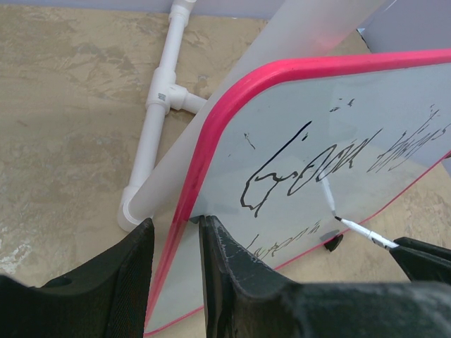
Prompt: Is the marker at pixel (389,246) rightward of where the gripper currently is?
Response: Yes

Prompt: Please estimate how far the marker at pixel (389,246) lies ahead of the gripper tips along its pointing axis.
Response: 5.9 cm

Prompt: Should the TCP slide left or right to align with the whiteboard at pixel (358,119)?
Response: Right

Prompt: how much further does the gripper need to advance to be level with the whiteboard
Response: 4.1 cm

